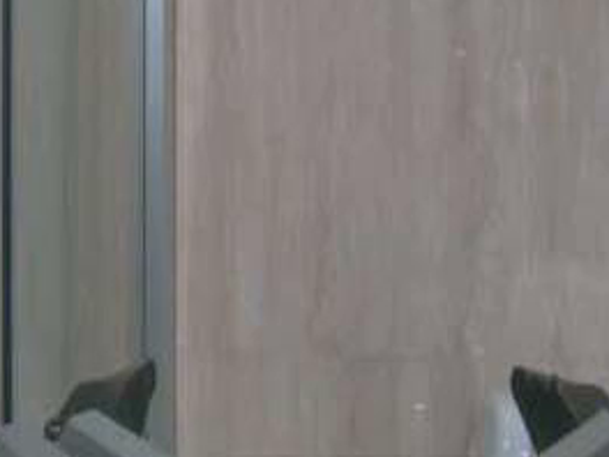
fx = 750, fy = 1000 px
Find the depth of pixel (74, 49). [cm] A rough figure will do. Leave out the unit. 69
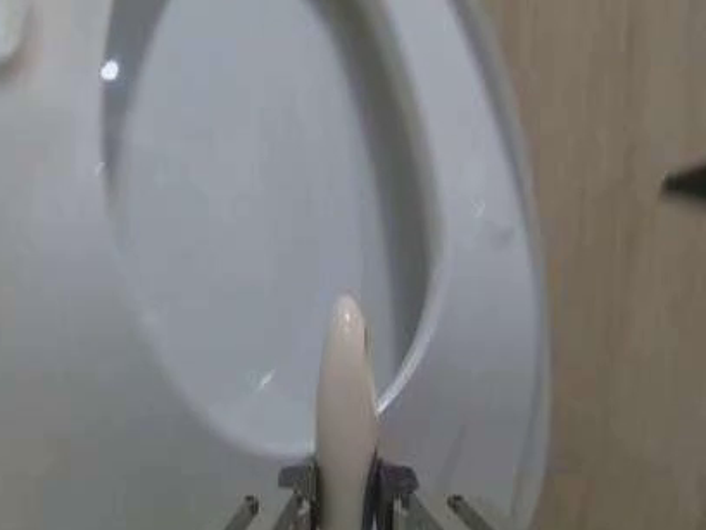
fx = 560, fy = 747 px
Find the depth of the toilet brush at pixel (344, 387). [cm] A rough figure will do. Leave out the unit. 19
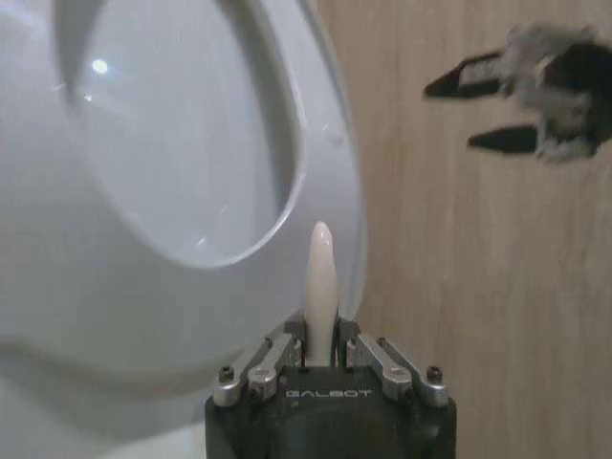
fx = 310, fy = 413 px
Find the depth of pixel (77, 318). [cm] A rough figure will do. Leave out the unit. 20
